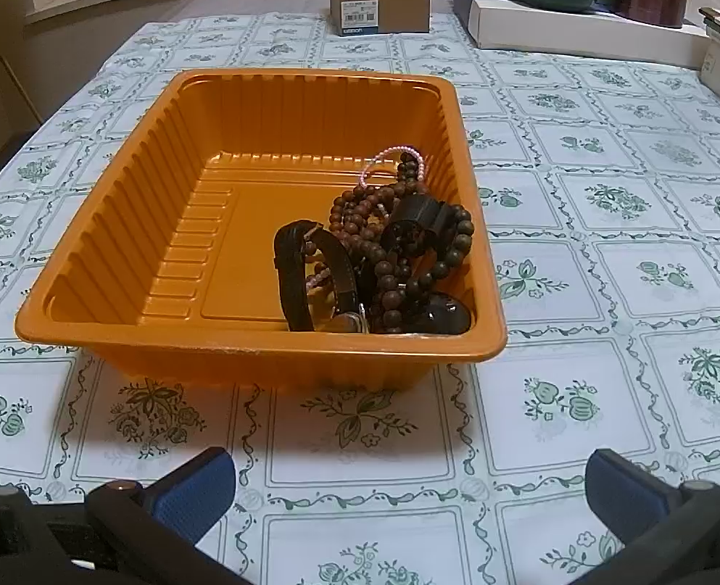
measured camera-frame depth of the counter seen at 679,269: 31 centimetres.
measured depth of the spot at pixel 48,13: 131 centimetres.
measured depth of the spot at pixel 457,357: 20 centimetres.
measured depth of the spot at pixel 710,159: 43 centimetres.
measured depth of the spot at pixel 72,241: 24 centimetres.
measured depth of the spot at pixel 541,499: 21 centimetres.
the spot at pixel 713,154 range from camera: 43 centimetres.
